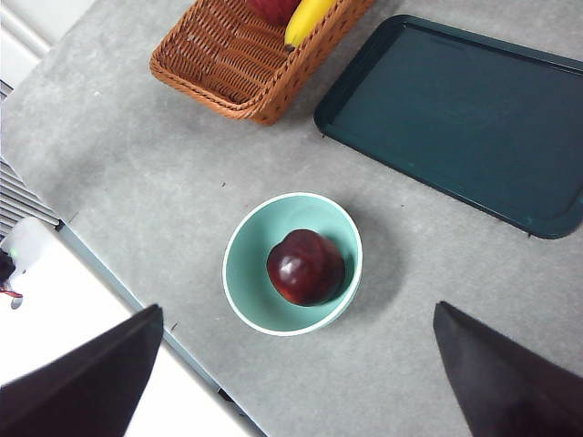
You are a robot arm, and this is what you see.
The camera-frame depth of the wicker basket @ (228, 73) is 51.5 cm.
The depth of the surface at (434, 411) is 30.2 cm.
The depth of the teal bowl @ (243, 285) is 36.7 cm.
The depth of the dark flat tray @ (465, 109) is 38.7 cm.
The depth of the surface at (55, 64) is 67.7 cm.
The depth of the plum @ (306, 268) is 32.0 cm.
